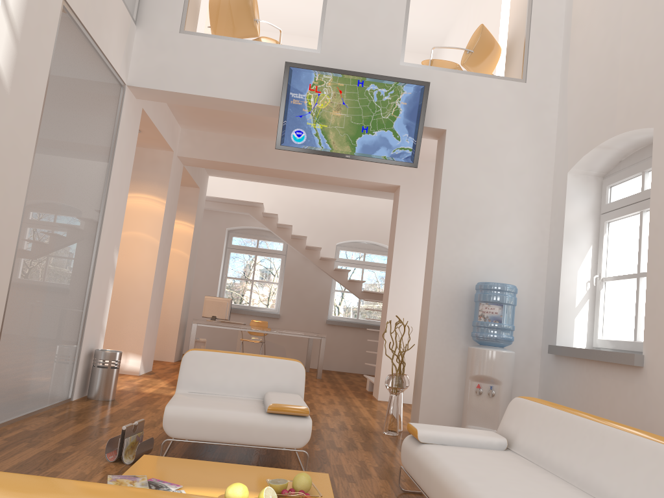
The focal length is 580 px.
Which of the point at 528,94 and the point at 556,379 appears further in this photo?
the point at 528,94

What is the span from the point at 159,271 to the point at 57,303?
319 cm

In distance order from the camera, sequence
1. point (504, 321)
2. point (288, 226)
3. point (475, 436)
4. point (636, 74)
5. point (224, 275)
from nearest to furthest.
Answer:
point (475, 436), point (636, 74), point (504, 321), point (288, 226), point (224, 275)

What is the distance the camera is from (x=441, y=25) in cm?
587

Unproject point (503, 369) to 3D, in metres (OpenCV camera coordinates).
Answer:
(1.50, 1.05, 5.02)

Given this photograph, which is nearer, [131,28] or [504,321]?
[504,321]

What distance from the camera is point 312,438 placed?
4.76 m

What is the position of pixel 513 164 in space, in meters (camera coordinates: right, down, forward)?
(1.81, -0.84, 5.72)

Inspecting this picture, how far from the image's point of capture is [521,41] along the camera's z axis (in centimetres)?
591

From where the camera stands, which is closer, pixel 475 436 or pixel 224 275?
pixel 475 436

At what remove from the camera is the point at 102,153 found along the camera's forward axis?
17.0ft

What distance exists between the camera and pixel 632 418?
3962 mm

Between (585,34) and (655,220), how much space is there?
2326 mm

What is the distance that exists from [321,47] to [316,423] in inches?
145

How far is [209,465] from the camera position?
3.01m

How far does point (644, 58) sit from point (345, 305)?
33.4 feet

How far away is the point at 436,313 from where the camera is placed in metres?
5.49

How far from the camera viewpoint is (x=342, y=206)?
39.6 ft

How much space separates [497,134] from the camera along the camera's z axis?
575cm

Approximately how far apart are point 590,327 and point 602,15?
2.81m

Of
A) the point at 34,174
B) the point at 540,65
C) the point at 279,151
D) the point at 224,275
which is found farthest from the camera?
the point at 224,275

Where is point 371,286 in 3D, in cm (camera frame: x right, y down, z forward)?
(97, 93, 1404)

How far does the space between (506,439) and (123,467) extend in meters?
2.22
